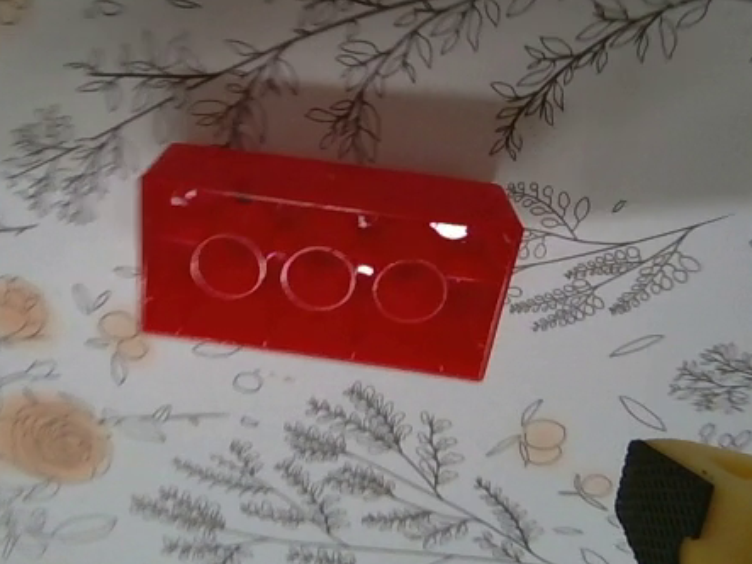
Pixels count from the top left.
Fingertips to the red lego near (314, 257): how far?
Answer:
approx. 1.4 inches
